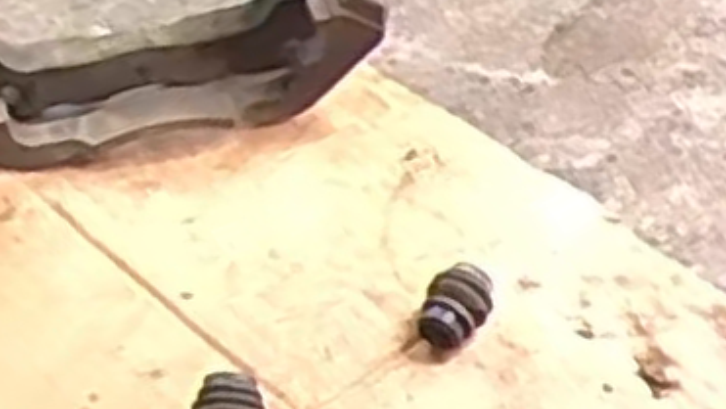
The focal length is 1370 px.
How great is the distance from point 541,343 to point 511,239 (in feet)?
0.167

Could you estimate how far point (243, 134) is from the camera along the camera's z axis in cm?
56.3

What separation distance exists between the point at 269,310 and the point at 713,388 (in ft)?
0.509

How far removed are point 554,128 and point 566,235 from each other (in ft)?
0.279

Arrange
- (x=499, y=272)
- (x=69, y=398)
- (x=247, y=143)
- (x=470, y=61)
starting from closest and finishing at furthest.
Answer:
(x=69, y=398), (x=499, y=272), (x=247, y=143), (x=470, y=61)

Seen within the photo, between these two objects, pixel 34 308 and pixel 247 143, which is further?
pixel 247 143

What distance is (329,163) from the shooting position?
56.0 cm

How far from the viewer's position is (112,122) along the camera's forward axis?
540mm

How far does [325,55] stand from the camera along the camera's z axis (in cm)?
54.8

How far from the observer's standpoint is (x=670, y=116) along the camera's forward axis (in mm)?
604

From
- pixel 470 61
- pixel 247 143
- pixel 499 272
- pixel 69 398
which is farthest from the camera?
pixel 470 61

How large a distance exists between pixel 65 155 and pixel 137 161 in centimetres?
2.9

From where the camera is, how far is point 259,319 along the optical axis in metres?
0.484

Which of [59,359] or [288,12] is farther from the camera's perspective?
[288,12]

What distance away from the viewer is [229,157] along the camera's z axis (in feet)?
1.825

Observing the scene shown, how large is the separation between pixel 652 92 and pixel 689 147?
0.129 ft

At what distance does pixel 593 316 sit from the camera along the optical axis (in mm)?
495

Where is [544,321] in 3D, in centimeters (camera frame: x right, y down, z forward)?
(6.4, 4.2, 49.2)

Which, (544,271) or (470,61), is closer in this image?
(544,271)

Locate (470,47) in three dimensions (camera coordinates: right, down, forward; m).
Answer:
(0.050, -0.073, 0.643)

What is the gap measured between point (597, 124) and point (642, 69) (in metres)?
0.048

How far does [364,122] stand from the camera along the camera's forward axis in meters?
0.579

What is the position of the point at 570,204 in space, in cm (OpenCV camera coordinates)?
(8.1, 0.0, 54.3)
